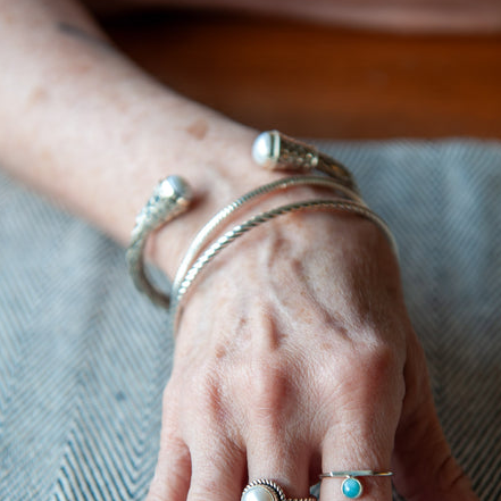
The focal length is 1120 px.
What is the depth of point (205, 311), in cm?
33.9
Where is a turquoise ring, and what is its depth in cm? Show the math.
Pixel: (353, 479)
Edge pixels: (320, 479), (392, 474)
Apparent size = √((392 − 320)² + (479 − 474)²) = 72 px
Actual size ≈ 1.9 cm
Depth = focal length × actual size ÷ apparent size = 1120 × 1.9 ÷ 72 = 29.6 cm
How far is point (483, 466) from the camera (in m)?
0.344
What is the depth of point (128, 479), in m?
0.344
